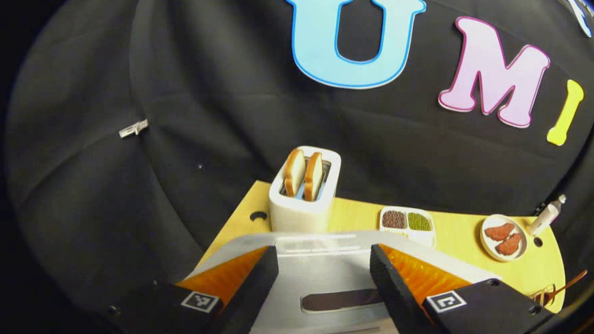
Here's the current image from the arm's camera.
Question: Estimate the distance from the camera to point (203, 284).
A) 15 centimeters B) 10 centimeters
Answer: B

Question: camera to point (154, 135) distance pls
A) 269 centimeters B) 29 centimeters C) 127 centimeters D) 60 centimeters
Answer: D

Question: Assess if point (308, 225) is at a larger distance from the camera than point (372, 228).
A) Yes B) No
Answer: B

